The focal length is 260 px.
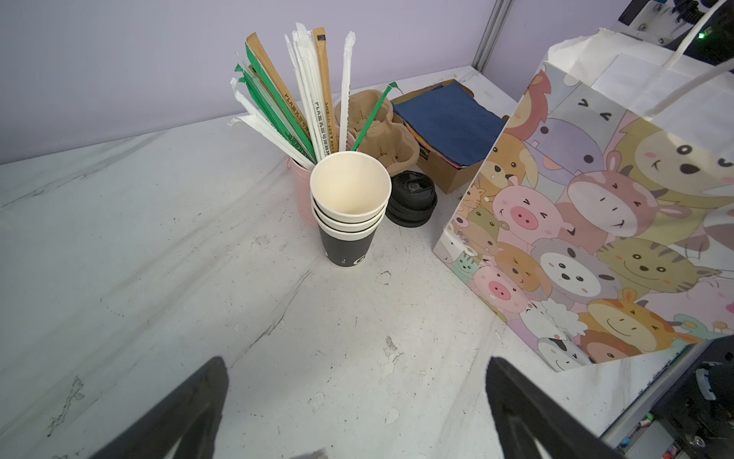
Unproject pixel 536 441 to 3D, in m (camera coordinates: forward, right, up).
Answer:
(0.079, 0.054, -0.062)

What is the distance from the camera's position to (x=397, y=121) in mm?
499

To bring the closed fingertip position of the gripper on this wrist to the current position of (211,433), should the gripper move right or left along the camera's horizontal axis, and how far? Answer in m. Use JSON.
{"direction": "left", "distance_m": 0.049}

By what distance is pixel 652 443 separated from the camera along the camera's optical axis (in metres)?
0.29

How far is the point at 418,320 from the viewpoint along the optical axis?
34.7 cm

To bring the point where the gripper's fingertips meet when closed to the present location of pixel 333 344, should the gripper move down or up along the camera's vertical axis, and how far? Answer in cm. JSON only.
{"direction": "down", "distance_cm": 8.8}

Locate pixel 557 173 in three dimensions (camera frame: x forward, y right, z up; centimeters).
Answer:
(21.3, 16.3, 4.1)

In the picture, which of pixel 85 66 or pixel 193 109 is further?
pixel 193 109

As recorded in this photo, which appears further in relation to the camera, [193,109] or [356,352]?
[193,109]

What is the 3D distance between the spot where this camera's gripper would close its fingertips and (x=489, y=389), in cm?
4.8

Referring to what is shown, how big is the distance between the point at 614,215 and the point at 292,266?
13.69 inches

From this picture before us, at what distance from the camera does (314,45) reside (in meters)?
0.31

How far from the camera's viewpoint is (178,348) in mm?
306

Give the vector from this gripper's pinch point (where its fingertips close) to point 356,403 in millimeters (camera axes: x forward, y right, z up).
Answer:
(196, -5, -137)

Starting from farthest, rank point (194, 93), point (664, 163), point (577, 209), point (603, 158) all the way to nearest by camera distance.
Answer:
1. point (194, 93)
2. point (577, 209)
3. point (603, 158)
4. point (664, 163)

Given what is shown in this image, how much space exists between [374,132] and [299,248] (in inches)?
9.31

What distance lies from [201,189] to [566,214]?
498 millimetres

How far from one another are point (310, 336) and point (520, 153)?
29.5 centimetres

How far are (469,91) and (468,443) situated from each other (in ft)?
1.96

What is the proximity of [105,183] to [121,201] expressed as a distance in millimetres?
55

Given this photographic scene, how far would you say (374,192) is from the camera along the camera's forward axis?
1.013 feet

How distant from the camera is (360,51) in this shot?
23.93 inches

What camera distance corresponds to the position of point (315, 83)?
32.6cm

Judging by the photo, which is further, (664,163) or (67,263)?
(67,263)

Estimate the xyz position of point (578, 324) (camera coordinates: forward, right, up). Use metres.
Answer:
(0.267, 0.226, -0.096)

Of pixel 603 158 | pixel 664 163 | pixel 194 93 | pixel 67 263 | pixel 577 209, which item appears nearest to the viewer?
pixel 664 163

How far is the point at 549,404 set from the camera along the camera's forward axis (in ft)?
0.23
